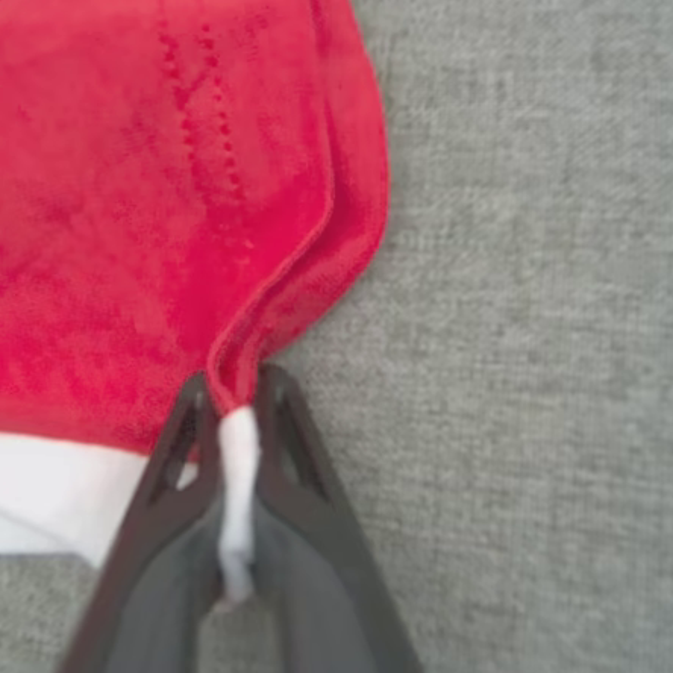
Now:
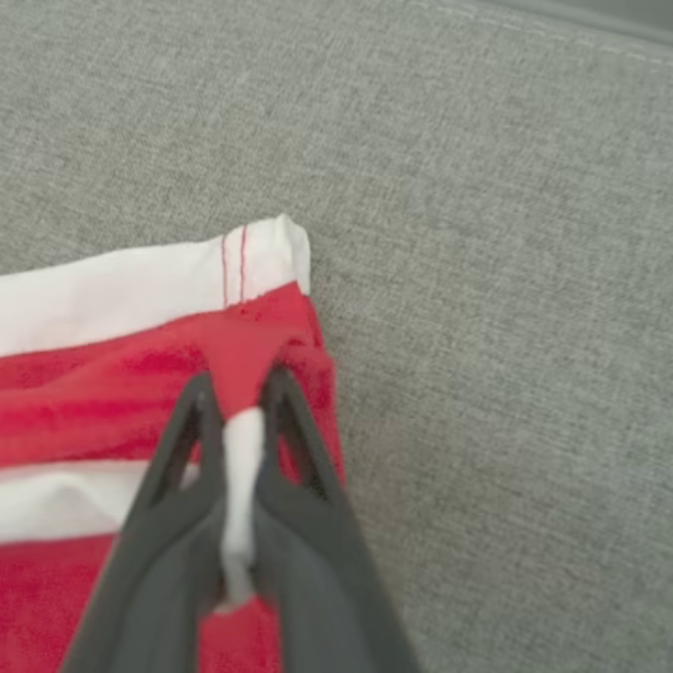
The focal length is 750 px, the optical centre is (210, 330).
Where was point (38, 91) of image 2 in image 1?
out of view
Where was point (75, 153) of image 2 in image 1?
out of view
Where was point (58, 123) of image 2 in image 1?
out of view
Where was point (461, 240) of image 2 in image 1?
out of view
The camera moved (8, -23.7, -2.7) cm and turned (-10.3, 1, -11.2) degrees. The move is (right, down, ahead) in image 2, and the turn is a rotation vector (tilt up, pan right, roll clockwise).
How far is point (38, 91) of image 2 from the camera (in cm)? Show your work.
In image 1: out of view, so can't triangulate
Estimated depth ~ 19.7 cm
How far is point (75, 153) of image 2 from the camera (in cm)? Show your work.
In image 1: out of view, so can't triangulate
Estimated depth ~ 18.8 cm
